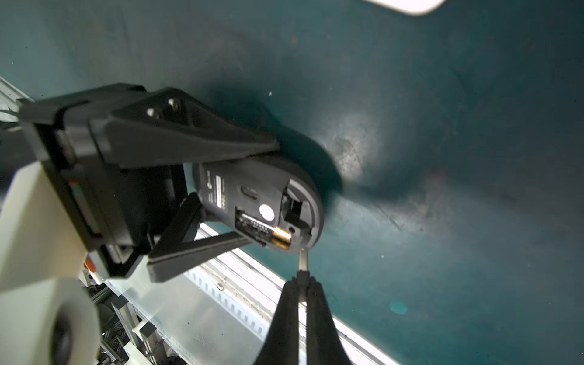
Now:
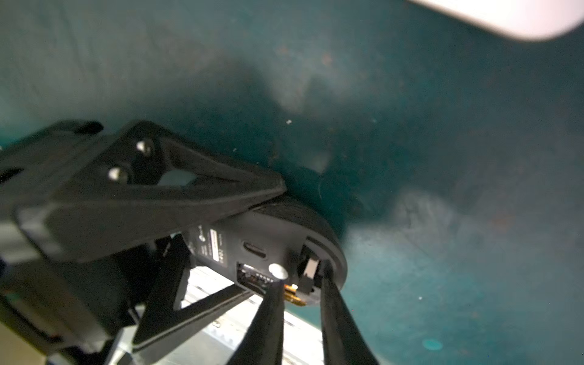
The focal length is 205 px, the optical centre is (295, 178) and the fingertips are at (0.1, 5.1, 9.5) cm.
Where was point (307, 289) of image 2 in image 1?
[290, 230]
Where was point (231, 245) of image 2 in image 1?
[231, 189]
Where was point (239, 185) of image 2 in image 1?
[240, 137]
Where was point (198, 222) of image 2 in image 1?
[206, 158]
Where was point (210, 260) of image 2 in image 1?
[215, 207]
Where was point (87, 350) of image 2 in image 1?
[116, 259]
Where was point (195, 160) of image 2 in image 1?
[209, 119]
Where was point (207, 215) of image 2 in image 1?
[213, 153]
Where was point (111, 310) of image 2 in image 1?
[137, 224]
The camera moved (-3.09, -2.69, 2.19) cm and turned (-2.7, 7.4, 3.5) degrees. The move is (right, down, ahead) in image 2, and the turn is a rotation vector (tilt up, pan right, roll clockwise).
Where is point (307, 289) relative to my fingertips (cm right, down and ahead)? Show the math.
In image 1: (290, 230)
Lens distortion: small
Corrected for the turn = (290, 230) rotated by (2.7, -7.4, -3.5) degrees = (266, 221)
Shift in y = 221 - 289 = -68 px
Pixels from centre = 221 - 178 = 43 px
Depth = (focal length * move down - pixels from centre * move ahead) / shift = (205 * (-2.69) - 43 * 2.19) / (-68) = (-551.45 - 94.17) / (-68) = -645.62 / (-68) = 9.5 cm
Right of the camera: about 0.6 cm
Down from the camera: about 4.8 cm
From the fingertips = (right, down, depth) - fingertips = (0.6, 4.8, 9.5) - (0.1, 5.1, 9.5) = (0.5, -0.3, 0.0) cm
If I closed now, would that point be between the fingertips? yes
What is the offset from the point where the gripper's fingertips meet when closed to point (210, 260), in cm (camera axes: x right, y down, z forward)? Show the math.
In image 1: (215, 207)
Lens distortion: small
Corrected for the turn = (215, 207) rotated by (2.7, -7.4, -3.5) degrees = (185, 205)
Shift in y = 205 - 260 = -55 px
Pixels from centre = 205 - 178 = 27 px
Depth = (focal length * move down - pixels from centre * move ahead) / shift = (205 * (-2.69) - 27 * 2.19) / (-55) = (-551.45 - 59.13) / (-55) = -610.58 / (-55) = 11.1 cm
Right of the camera: about -4.6 cm
Down from the camera: about 4.1 cm
From the fingertips = (right, down, depth) - fingertips = (-4.6, 4.1, 11.1) - (0.1, 5.1, 9.5) = (-4.7, -1.0, 1.6) cm
If I closed now, would that point be between the fingertips? no
